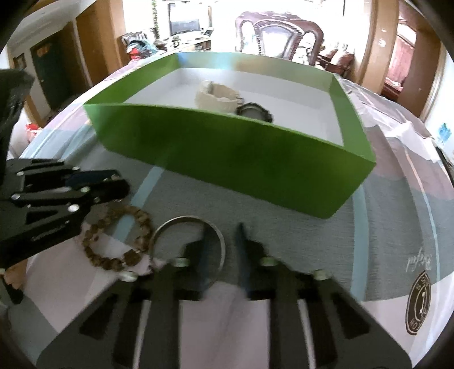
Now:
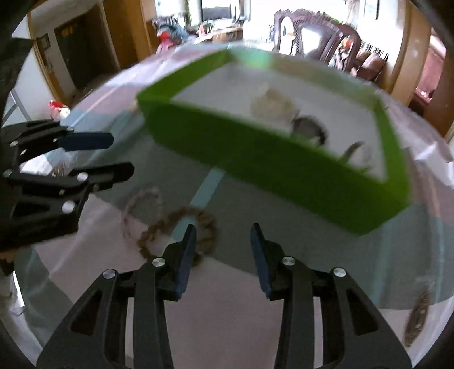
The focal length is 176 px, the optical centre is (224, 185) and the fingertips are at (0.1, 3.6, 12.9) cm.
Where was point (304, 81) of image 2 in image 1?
[255, 74]
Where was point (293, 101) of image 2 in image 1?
[237, 91]
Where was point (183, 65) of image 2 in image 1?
[132, 71]
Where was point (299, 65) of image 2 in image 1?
[249, 59]
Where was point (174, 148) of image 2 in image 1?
[120, 150]
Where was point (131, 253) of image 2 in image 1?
[79, 254]
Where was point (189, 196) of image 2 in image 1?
[130, 196]
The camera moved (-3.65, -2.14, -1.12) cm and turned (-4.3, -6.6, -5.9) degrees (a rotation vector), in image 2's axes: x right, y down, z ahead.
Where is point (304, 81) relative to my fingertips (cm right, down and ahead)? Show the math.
Match in image 1: (255, 74)
Lens distortion: too large to triangulate
Depth by eye ≈ 22.5 cm
Right of the camera ≈ 12.8 cm
Down from the camera ≈ -16.7 cm
From the fingertips = (right, down, depth) − fingertips = (12.8, -16.7, 22.5) − (0.1, 3.6, 12.9) = (12.7, -20.3, 9.6) cm
Between the fingers? no
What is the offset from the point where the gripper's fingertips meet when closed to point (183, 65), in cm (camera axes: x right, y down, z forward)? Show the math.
Match in image 1: (132, 71)
Lens distortion: too large to triangulate
Depth by eye ≈ 18.9 cm
Right of the camera ≈ -5.5 cm
Down from the camera ≈ -15.9 cm
From the fingertips = (right, down, depth) − fingertips = (-5.5, -15.9, 18.9) − (0.1, 3.6, 12.9) = (-5.6, -19.5, 6.0) cm
Between the fingers? no
